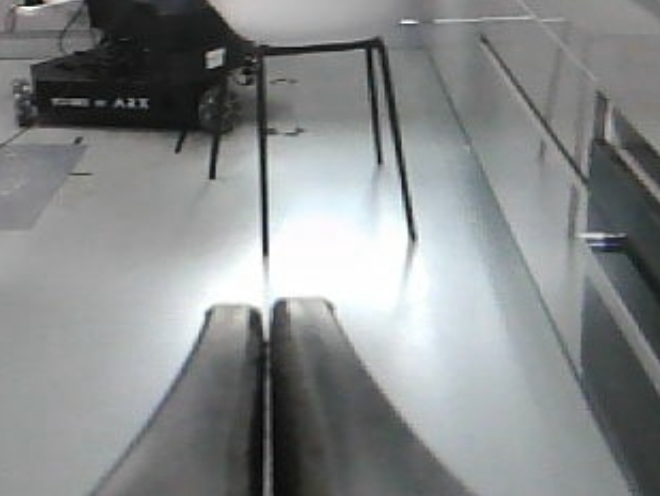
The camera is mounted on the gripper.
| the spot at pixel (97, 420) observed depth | 179.1 cm |
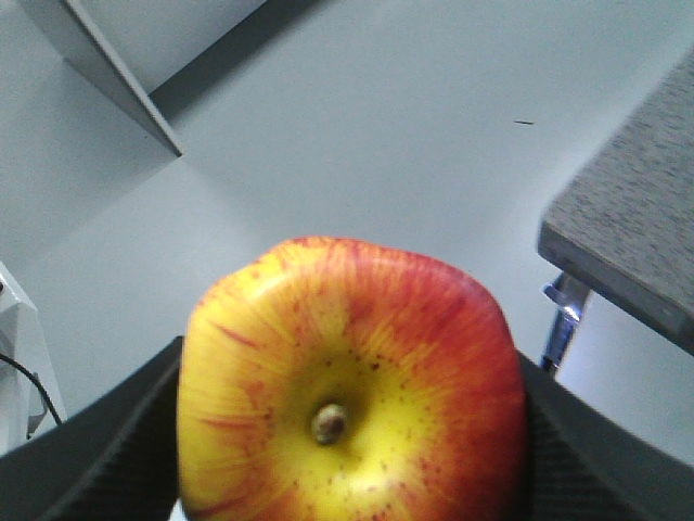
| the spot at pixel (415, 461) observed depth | 8.9 cm |
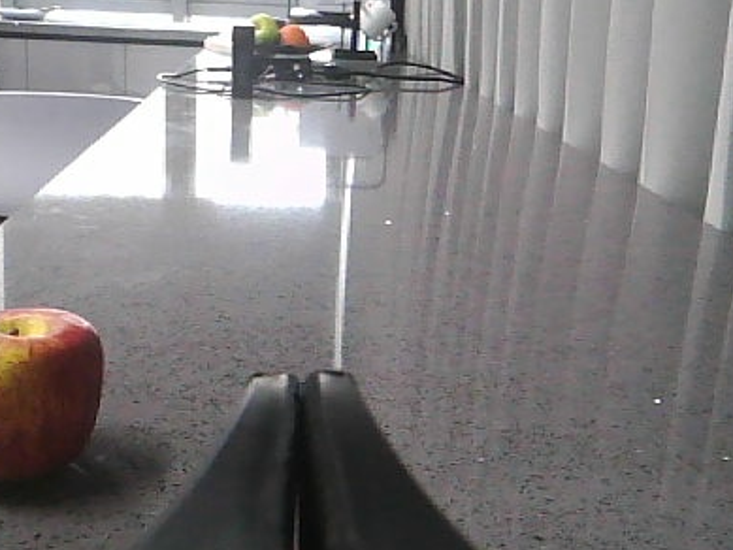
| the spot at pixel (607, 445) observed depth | 49.0 cm |
